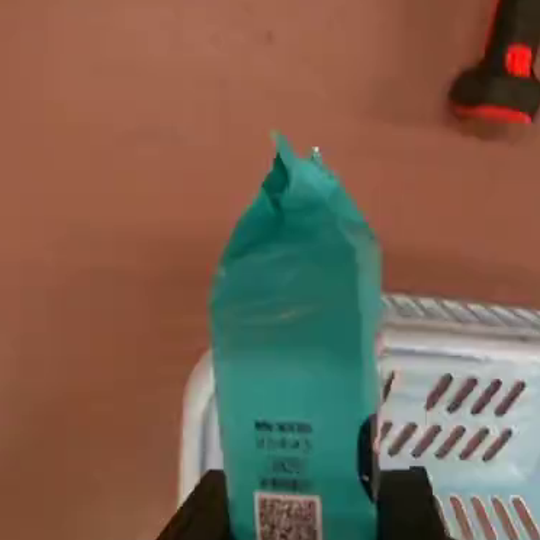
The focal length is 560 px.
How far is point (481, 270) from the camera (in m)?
0.44
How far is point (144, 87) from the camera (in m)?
0.37
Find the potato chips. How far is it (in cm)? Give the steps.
Position in the image: (293, 411)
Opposite edges: (215, 397), (378, 397)
Size in pixels = 378 − 215 = 163 px
Physical size ≈ 3.0 cm
Distance = focal length × physical size ÷ size in pixels = 560 × 3.0 ÷ 163 = 10.3 cm
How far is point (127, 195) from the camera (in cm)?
39.3
